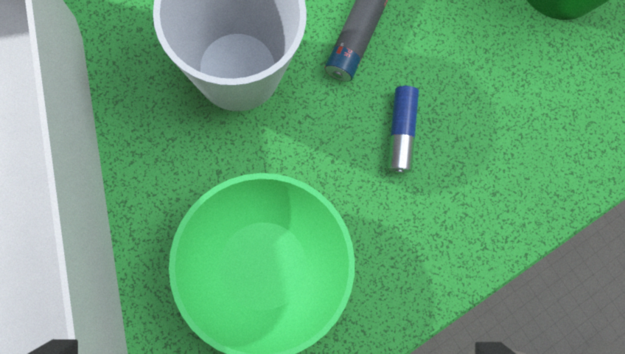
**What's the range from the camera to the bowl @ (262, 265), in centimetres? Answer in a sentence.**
The depth of the bowl @ (262, 265) is 31.7 centimeters.

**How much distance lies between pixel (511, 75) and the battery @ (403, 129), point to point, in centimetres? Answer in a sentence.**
The distance separating pixel (511, 75) and the battery @ (403, 129) is roughly 8.5 centimeters.

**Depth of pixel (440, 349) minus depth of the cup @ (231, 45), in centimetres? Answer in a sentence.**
Subtracting the depth of the cup @ (231, 45) from that of pixel (440, 349) gives 61.6 centimeters.

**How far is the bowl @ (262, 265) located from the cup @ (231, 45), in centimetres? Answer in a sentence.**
The vector from the bowl @ (262, 265) to the cup @ (231, 45) has a length of 13.2 centimeters.

